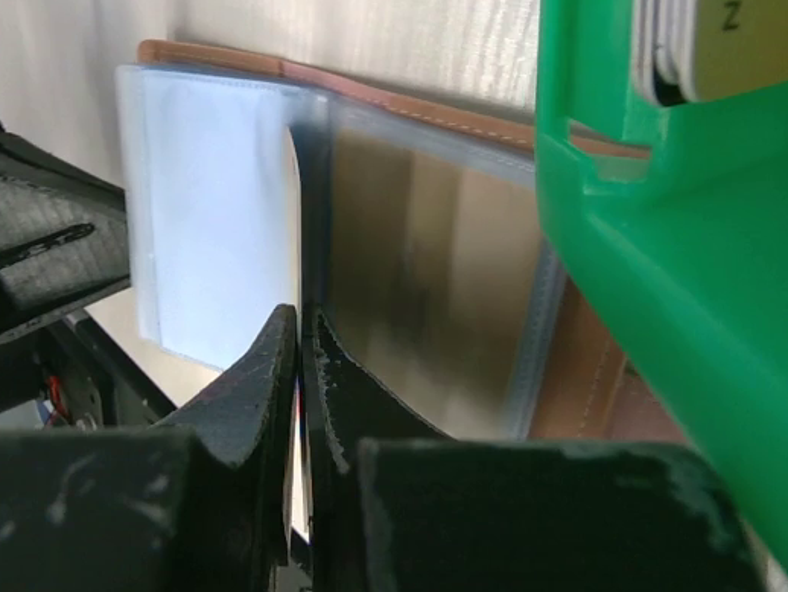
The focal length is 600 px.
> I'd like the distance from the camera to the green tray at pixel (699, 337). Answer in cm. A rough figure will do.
I'd say 6 cm.
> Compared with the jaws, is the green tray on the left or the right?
Right, judging by the image.
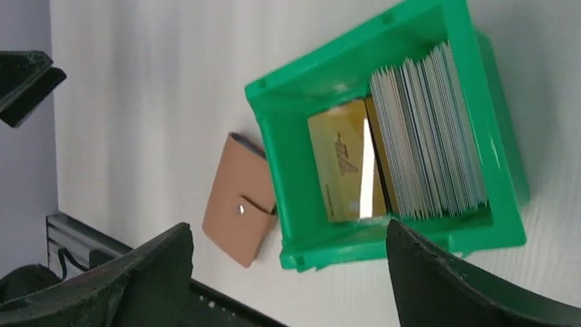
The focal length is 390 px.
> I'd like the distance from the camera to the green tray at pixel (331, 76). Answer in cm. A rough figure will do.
I'd say 25 cm.
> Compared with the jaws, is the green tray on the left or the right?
Right, judging by the image.
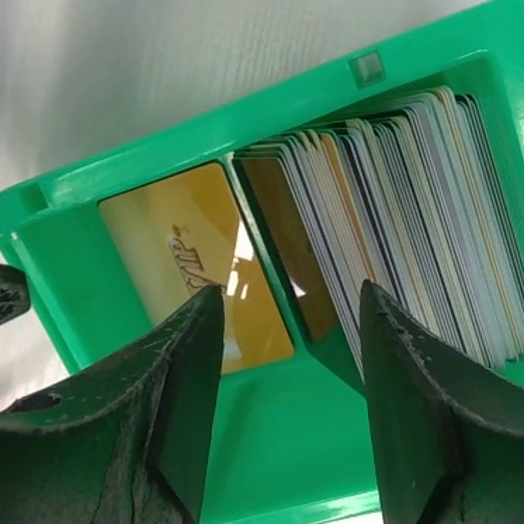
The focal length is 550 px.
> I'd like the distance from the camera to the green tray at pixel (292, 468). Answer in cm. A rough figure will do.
I'd say 18 cm.
